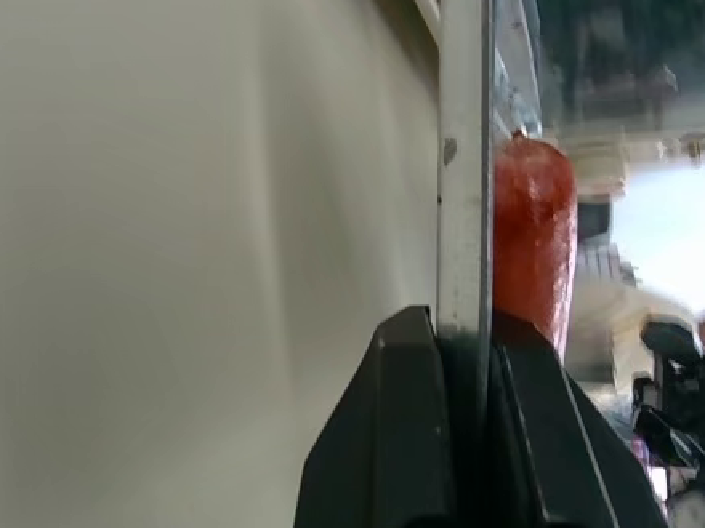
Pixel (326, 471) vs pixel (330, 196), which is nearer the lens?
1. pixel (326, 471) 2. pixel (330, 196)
1
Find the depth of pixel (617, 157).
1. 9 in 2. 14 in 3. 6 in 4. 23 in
2
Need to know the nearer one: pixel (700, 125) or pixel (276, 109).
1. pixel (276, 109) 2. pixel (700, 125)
1
